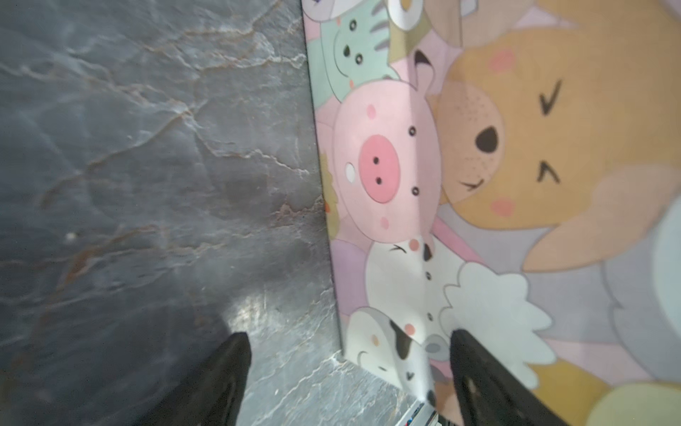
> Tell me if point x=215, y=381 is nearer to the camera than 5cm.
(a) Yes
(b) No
b
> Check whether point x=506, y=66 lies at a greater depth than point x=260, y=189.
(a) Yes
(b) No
b
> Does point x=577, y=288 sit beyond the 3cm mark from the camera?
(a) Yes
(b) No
a
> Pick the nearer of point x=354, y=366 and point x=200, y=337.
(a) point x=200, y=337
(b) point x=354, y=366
a
